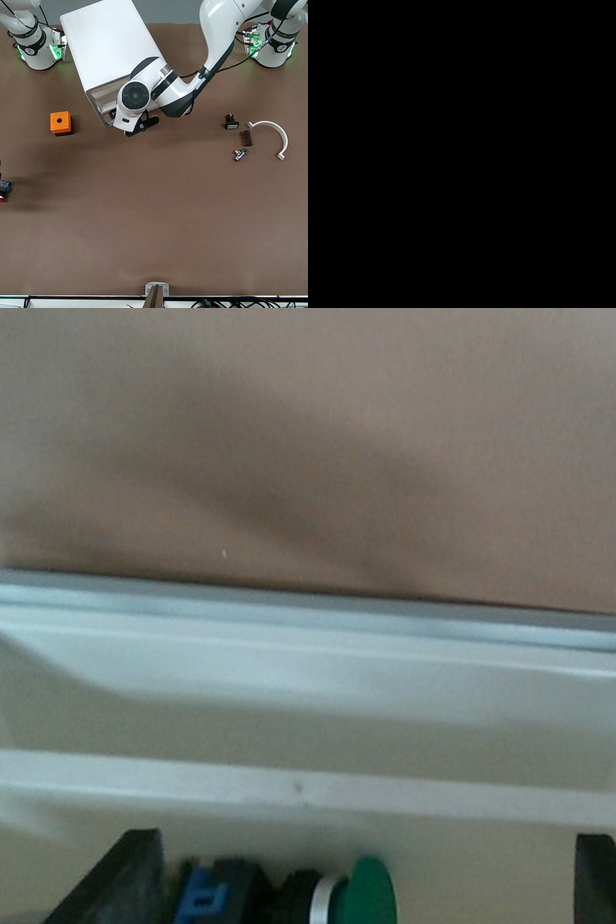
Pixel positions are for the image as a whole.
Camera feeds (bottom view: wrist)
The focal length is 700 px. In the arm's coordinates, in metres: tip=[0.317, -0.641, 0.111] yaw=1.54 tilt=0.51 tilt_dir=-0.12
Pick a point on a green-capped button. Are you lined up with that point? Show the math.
Green-capped button: at (345, 919)
Going straight down, the gripper lands at: (397, 616)
Offset right in the image: about -0.010 m
Offset up in the image: about -0.040 m
Image right, in the arm's axes = (cos(yaw), sin(yaw)) = (cos(1.54), sin(1.54)) = (0.031, 1.000)
Image up, in the arm's axes = (-sin(yaw), cos(yaw)) = (-1.000, 0.031)
Move = offset right * image right + offset up * image up = -0.010 * (0.031, 1.000) + (-0.040) * (-1.000, 0.031) = (0.040, -0.011) m
Target = tip + move = (0.317, -0.641) + (0.040, -0.011) = (0.357, -0.652) m
Distance to move = sqrt(0.040^2 + (-0.011)^2) = 0.041 m
Lined up (within 0.02 m)? 0.041 >= 0.02, so no
